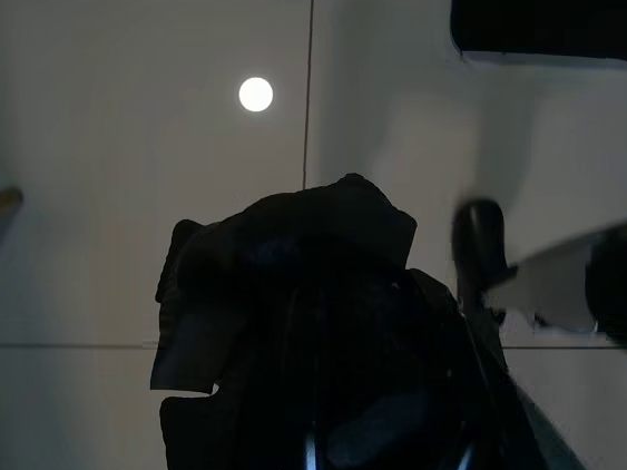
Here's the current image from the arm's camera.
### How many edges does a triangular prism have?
Nine edges

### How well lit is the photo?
It is dim, with the dark areas showing little detail.

### Please identify which of the point at pixel x=286, y=280 and the point at x=262, y=366 is nearest the camera.
the point at x=262, y=366

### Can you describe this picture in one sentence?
A large black object with ragged edges fills the lower middle of the view above a pale tiled surface, with a bright white round spot near the top and other dark items at the right.

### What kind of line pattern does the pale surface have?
Thin, dark, straight lines like tile joints

